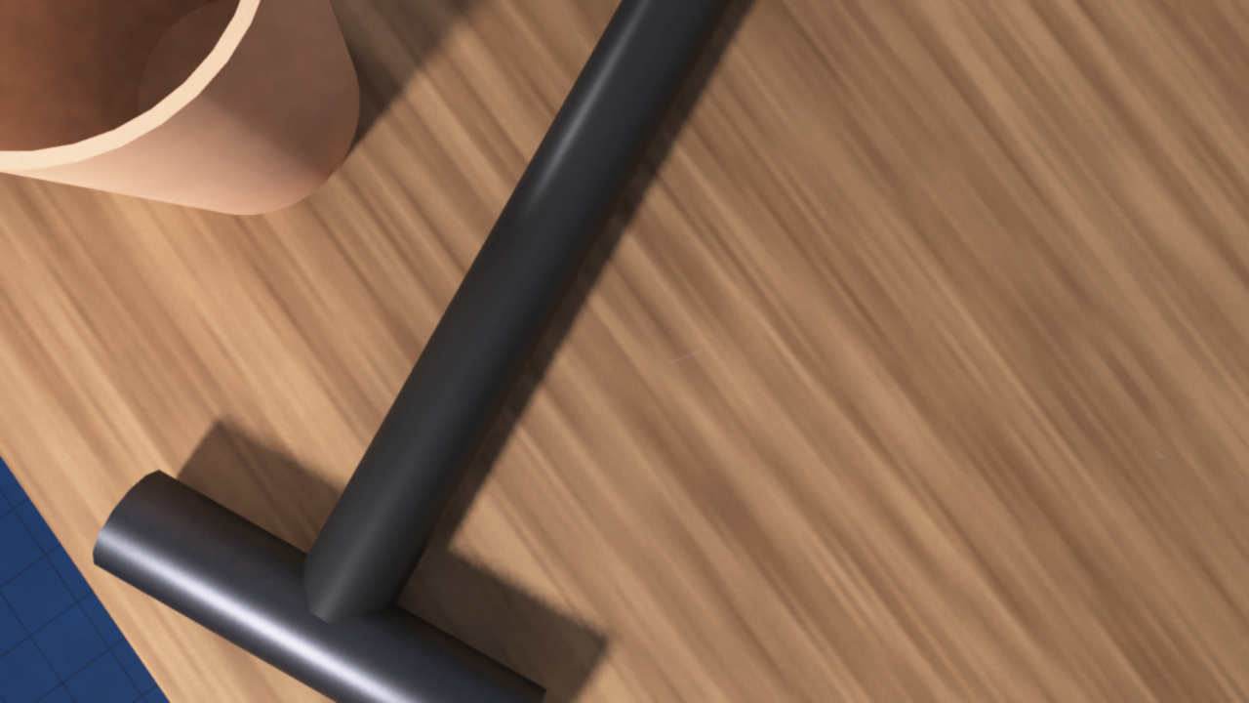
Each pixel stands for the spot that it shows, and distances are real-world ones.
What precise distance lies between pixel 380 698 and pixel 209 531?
0.06 meters

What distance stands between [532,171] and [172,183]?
0.08 metres

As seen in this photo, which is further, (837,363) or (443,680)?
(837,363)

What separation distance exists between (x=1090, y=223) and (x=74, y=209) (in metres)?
0.27

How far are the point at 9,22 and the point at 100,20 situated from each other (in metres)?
0.03

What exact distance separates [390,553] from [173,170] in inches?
3.99

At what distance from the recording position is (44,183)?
286mm

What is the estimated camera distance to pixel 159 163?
0.644ft

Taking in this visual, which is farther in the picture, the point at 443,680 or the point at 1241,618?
the point at 1241,618

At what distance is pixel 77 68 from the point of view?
25.7cm

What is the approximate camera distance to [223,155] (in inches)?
8.35

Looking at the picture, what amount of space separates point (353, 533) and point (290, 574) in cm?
1.9

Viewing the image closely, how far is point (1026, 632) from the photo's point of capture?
0.28 metres

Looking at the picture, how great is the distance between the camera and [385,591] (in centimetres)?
25.9

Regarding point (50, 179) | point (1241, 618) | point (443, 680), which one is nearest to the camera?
point (50, 179)

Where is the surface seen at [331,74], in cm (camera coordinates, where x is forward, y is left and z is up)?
(24.2, 6.5, 6.2)

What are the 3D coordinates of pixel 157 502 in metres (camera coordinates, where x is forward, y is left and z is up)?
(0.258, 0.111, -0.036)

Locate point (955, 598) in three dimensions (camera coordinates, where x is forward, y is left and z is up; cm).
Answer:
(27.9, -8.5, -6.3)

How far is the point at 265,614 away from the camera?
0.829ft

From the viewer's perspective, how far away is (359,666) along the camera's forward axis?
25.2 cm

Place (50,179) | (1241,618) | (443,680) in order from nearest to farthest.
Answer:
(50,179)
(443,680)
(1241,618)

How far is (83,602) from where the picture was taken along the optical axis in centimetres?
111.6
